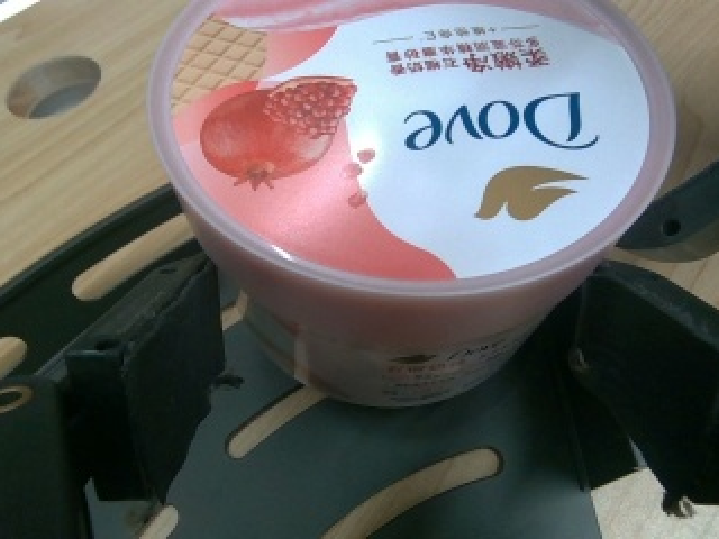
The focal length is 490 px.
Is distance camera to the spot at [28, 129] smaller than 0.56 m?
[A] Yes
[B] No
[A]
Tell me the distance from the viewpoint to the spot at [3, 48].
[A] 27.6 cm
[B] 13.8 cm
[A]
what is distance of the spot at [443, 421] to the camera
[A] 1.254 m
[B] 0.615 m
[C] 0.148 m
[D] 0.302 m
[C]
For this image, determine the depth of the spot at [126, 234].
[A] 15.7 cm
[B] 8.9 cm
[A]
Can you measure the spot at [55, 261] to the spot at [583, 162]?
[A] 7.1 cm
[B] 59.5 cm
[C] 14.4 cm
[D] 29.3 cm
[C]
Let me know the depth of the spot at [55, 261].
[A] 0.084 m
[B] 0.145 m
[B]
